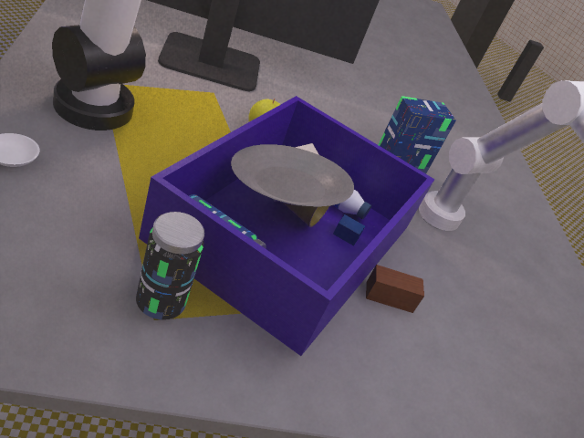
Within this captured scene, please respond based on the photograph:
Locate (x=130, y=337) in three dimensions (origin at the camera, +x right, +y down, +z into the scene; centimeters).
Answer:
(-20.7, 15.2, 77.8)

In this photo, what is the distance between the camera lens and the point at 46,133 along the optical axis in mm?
1024

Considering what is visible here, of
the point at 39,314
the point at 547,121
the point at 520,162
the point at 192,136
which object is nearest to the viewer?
the point at 39,314

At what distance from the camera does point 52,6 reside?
135.1 centimetres

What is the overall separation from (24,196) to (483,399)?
73.9cm

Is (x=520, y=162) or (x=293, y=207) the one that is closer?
(x=293, y=207)

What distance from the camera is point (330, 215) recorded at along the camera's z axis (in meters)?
1.090

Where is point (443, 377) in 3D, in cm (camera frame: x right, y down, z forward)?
(22.2, 23.2, 89.0)

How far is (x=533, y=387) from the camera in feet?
3.053

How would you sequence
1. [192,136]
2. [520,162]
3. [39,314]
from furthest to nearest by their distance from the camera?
[520,162]
[192,136]
[39,314]

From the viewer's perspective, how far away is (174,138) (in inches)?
44.29

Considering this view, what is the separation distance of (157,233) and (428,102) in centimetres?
67.2

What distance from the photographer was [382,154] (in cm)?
108.1

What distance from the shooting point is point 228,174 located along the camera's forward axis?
1039mm

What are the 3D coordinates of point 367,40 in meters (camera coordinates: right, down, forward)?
(0.220, -0.521, 1.769)

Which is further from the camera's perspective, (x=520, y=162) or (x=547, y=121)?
(x=520, y=162)

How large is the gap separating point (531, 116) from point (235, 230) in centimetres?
51.6

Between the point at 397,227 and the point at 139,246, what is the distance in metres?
0.405

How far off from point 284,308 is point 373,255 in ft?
0.564

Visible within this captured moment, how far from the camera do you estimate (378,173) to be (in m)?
1.104

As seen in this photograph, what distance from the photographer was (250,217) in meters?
1.019

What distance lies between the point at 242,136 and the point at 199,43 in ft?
1.696

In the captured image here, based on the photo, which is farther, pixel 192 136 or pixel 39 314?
pixel 192 136
